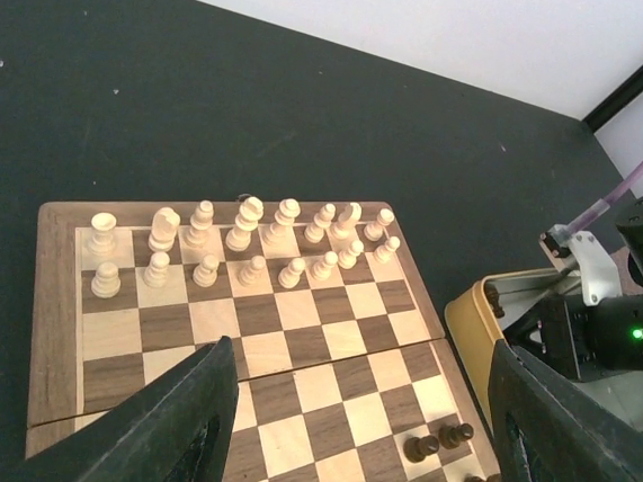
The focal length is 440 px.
[INFO] required vertical TCP shift to the dark pawn at <417, 448>, wrist frame: down: 0.199 meters
[INFO] fingertips to the dark pawn at <417, 448> along approach axis: 0.129 meters
[INFO] the board at <98, 348> depth along approach from the fingertips: 0.124 meters
[INFO] measured fingertip distance to the pale chessmen at <316, 229>: 0.273 meters
[INFO] the dark pawn at <417, 448> side relative to gripper (left/right): right
